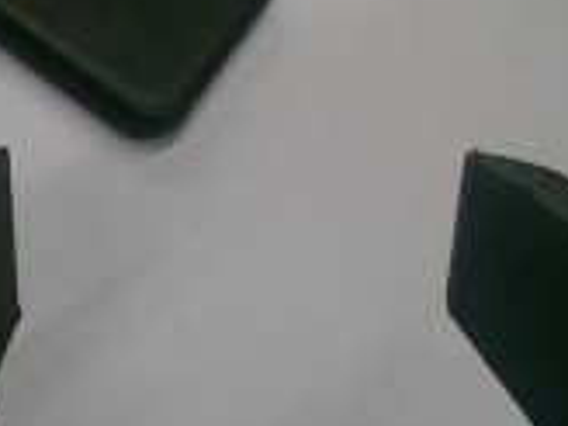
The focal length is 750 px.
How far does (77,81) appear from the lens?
16.7 centimetres

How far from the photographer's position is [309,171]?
19.9cm

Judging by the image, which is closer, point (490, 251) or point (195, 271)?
point (490, 251)

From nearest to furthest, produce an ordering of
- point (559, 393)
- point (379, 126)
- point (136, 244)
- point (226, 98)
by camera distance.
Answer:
1. point (559, 393)
2. point (136, 244)
3. point (226, 98)
4. point (379, 126)

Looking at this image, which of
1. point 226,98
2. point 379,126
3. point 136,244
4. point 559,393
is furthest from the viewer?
point 379,126

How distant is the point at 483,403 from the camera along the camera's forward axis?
19.4 cm

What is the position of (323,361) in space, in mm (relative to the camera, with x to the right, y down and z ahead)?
(8, 34, 176)

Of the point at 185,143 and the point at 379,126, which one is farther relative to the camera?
the point at 379,126

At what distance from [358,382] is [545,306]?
0.308 ft

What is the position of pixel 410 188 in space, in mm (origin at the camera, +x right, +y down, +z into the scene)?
(33, -7, 214)

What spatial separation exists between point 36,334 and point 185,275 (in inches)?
1.44

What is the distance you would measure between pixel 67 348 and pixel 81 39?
0.071 metres

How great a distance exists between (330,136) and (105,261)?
0.251 feet

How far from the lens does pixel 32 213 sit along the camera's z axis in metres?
0.155

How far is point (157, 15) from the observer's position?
182 mm

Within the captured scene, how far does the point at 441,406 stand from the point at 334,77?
93 mm

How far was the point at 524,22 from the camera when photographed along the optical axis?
0.278 metres

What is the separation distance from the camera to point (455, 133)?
0.234 m

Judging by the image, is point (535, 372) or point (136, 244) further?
point (136, 244)

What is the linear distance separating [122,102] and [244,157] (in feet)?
0.118

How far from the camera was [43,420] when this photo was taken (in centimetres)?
13.9

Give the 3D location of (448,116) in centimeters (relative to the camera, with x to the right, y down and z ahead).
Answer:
(4.8, -2.9, 23.5)

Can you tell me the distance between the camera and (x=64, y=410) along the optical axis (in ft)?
0.465
